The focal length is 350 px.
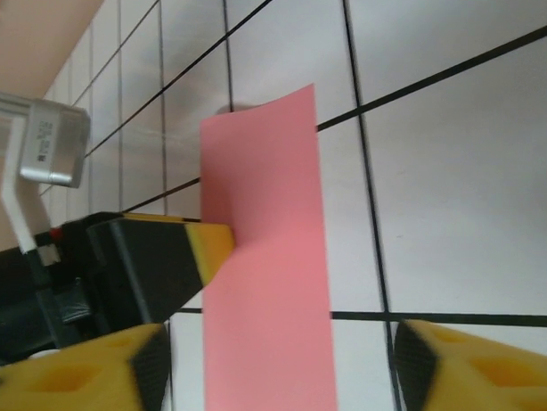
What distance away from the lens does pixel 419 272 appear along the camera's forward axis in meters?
0.150

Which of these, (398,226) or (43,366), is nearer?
(43,366)

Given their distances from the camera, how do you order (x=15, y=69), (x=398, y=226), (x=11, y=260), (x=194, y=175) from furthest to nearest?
1. (x=15, y=69)
2. (x=194, y=175)
3. (x=11, y=260)
4. (x=398, y=226)

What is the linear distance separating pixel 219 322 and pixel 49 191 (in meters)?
0.529

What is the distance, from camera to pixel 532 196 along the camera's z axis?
0.404 ft

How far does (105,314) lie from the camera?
0.171m

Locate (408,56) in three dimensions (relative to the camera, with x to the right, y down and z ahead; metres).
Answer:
(0.062, -0.068, 0.160)

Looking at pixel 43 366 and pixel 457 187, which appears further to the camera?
pixel 457 187

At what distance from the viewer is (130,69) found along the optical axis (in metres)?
0.390

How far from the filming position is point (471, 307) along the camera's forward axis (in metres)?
0.134

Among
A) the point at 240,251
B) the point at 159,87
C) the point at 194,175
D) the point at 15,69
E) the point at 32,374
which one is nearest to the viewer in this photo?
the point at 32,374

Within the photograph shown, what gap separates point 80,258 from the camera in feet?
0.581

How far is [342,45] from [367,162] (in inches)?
2.62

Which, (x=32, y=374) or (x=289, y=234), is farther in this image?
(x=289, y=234)

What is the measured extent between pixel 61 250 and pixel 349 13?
0.191m

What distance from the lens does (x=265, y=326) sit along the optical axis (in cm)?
21.3

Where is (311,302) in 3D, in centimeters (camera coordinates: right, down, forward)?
(2.1, 5.3, 19.0)

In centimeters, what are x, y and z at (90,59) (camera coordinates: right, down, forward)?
(-25.9, -20.6, 49.7)

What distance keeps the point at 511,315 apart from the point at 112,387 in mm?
131

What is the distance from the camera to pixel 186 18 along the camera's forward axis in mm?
308

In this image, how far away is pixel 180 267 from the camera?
182 millimetres

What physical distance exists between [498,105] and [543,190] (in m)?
0.036

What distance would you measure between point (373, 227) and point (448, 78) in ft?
0.234
